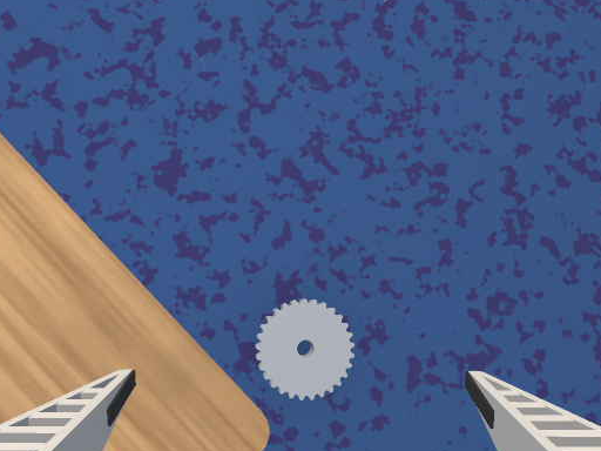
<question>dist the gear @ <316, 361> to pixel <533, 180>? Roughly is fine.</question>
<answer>12cm.</answer>
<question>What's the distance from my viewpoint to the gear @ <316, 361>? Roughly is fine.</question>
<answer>21cm.</answer>
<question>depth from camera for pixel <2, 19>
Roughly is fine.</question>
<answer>22cm.</answer>
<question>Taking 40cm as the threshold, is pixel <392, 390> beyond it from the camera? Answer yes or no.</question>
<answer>No.</answer>
